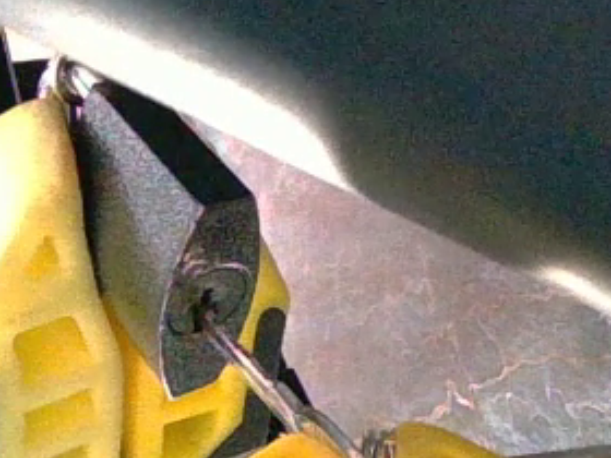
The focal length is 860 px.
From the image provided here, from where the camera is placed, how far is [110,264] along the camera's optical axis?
11.3 cm

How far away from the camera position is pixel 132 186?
0.355 feet

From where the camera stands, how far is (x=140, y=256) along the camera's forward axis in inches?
4.24

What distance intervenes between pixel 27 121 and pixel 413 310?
0.15 meters

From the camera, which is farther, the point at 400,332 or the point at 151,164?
the point at 400,332

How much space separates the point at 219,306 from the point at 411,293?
0.13 metres

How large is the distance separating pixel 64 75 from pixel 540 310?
0.11 metres

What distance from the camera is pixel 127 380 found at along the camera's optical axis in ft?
0.42

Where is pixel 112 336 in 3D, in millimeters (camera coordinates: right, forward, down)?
(-26, 121, 14)

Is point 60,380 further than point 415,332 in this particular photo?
No

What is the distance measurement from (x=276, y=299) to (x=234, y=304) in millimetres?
19

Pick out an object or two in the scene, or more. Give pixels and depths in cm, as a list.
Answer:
- padlock (171, 254): 10.5 cm

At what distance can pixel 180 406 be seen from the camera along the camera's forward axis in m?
0.13

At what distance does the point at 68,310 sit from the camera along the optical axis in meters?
0.12

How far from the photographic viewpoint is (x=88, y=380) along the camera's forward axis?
12.2 cm

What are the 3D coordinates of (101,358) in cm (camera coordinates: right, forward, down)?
(-2.8, 12.1, 1.7)

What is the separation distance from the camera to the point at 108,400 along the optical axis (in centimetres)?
12.6
